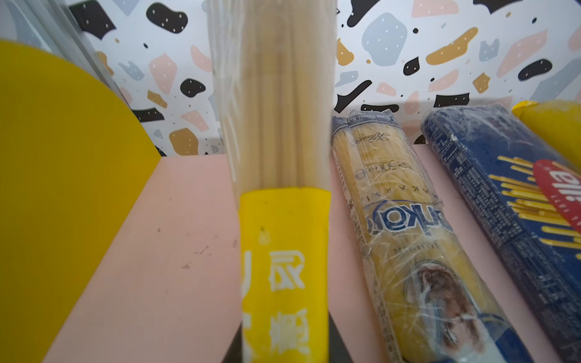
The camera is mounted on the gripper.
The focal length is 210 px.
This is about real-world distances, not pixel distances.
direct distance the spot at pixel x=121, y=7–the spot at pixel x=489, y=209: 17 inches.
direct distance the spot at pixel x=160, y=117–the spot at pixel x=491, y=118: 17 inches.
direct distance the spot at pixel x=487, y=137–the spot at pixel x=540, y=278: 4 inches.
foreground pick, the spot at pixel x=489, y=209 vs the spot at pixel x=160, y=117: The spot at pixel x=489, y=209.
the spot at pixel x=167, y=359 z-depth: 5 inches.
